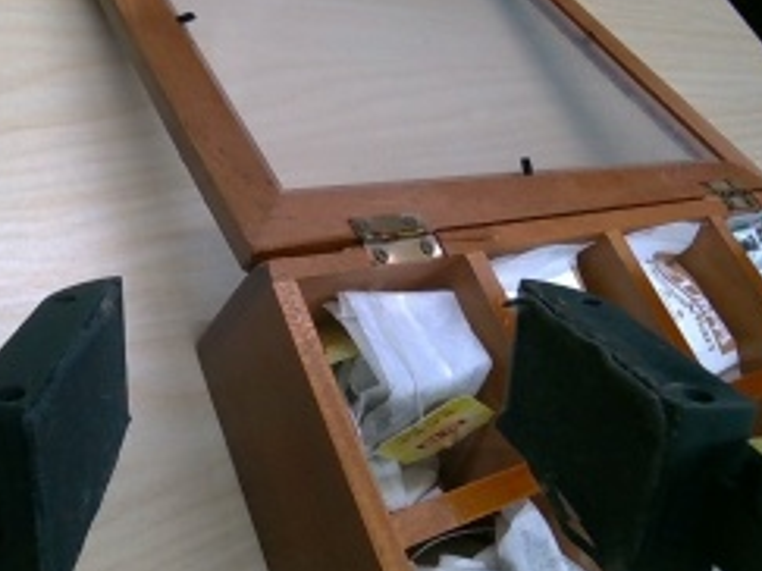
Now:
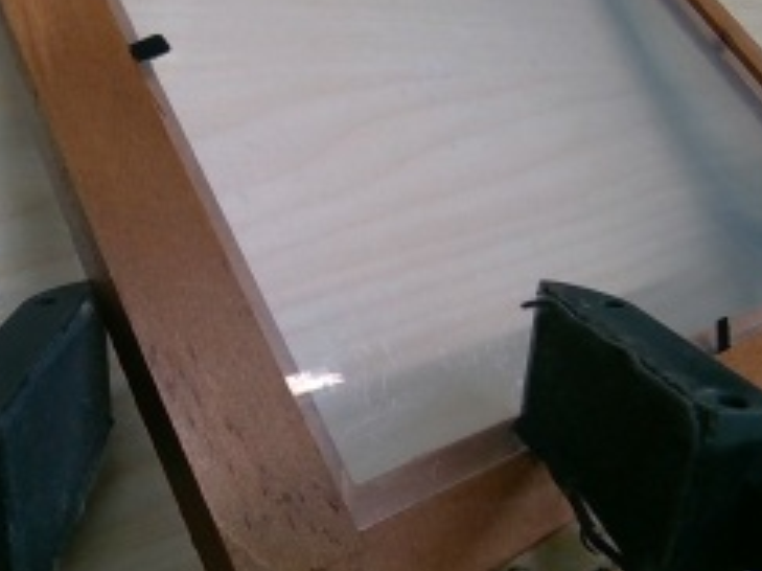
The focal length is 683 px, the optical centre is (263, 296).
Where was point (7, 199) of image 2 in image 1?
[115, 106]
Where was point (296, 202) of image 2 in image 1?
[279, 122]
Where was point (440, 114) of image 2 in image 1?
[379, 83]
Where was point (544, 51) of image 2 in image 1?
[461, 51]
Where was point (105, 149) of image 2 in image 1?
[168, 54]
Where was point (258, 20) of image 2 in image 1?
[256, 27]
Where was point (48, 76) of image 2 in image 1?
[140, 26]
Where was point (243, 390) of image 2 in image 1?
[233, 140]
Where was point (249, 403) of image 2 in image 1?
[236, 145]
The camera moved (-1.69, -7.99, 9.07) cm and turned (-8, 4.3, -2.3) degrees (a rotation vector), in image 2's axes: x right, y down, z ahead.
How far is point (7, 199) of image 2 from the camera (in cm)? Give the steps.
Match in image 1: (115, 106)
Lens distortion: small
With the camera's turn undone = (115, 106) rotated by (8, -4.3, 2.3) degrees = (61, -14)
Shift in y = -14 - 199 = -213 px
Pixels from centre = -14 - 296 = -310 px
Depth = (focal length * move down - pixels from centre * move ahead) / shift = (683 * (-7.99) - (-310) * 9.07) / (-213) = (-5457.17 - (-2811.7)) / (-213) = -2645.47 / (-213) = 12.4 cm
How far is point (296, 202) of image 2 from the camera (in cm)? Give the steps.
Match in image 1: (279, 122)
Lens distortion: small
With the camera's turn undone = (279, 122) rotated by (8, -4.3, 2.3) degrees = (236, 16)
Shift in y = 16 - 202 = -186 px
Pixels from centre = 16 - 296 = -280 px
Depth = (focal length * move down - pixels from centre * move ahead) / shift = (683 * (-7.99) - (-280) * 9.07) / (-186) = (-5457.17 - (-2539.6)) / (-186) = -2917.57 / (-186) = 15.7 cm
